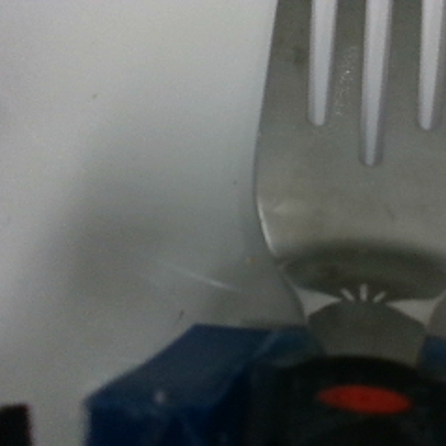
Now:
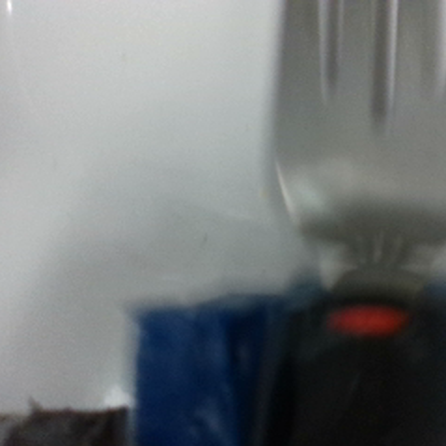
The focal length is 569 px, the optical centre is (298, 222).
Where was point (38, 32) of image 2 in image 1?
[11, 25]
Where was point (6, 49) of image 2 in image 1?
out of view
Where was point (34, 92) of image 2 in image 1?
[4, 93]
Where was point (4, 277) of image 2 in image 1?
out of view
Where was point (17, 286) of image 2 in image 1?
out of view
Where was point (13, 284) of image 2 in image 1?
out of view
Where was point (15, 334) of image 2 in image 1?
out of view
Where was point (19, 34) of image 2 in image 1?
out of view
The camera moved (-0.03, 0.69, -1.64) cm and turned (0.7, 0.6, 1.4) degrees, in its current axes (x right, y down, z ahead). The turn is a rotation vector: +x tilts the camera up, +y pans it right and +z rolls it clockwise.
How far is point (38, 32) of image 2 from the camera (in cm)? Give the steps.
In image 1: (11, 25)
Lens distortion: small
Corrected for the turn = (11, 25) rotated by (-0.7, -0.6, -1.4) degrees = (0, 39)
Shift in x = 0 - 38 = -38 px
Pixels from centre = 0 - 298 = -298 px
Depth = (focal length * move right - pixels from centre * move ahead) / shift = (569 * (-0.03) - (-298) * (-1.64)) / (-38) = (-17.07 - 488.72) / (-38) = -505.79 / (-38) = 13.3 cm
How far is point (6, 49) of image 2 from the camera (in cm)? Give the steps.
In image 1: out of view, so can't triangulate
Estimated depth ≈ 13.5 cm
